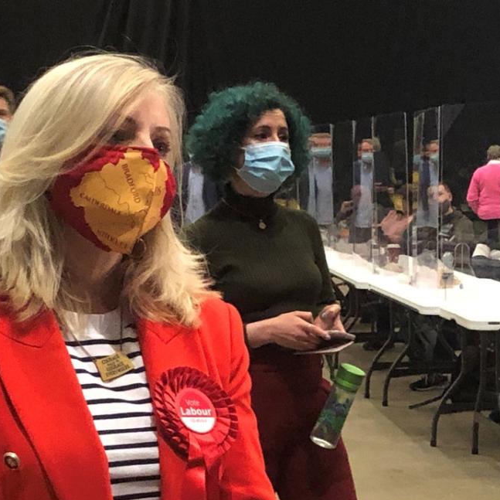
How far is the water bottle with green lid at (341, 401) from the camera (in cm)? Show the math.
Edges: (353, 364), (320, 447)
Physical size ~ 22.7 cm
Apparent size = sqrt((353 - 320)**2 + (447 - 364)**2) = 89 px
Focal length ~ 910 px
Depth = focal length * physical size / apparent size = 910 * 22.7 / 89 = 232.1 cm
